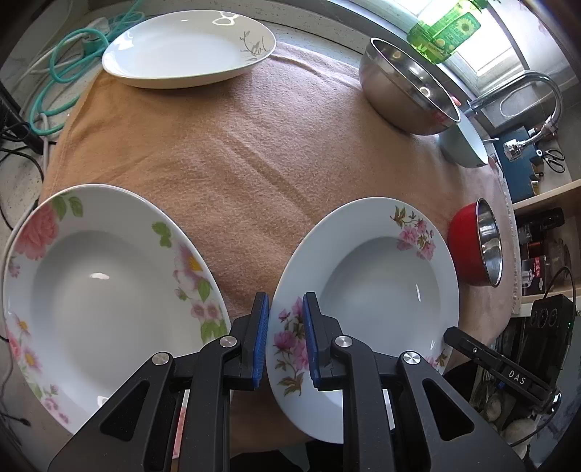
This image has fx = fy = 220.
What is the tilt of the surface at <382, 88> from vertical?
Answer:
18°
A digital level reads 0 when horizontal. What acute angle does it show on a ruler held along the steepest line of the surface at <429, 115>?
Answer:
84°
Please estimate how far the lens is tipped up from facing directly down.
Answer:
23°
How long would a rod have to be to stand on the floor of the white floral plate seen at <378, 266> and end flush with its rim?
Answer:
2.0cm
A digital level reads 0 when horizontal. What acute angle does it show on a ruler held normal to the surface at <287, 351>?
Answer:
82°
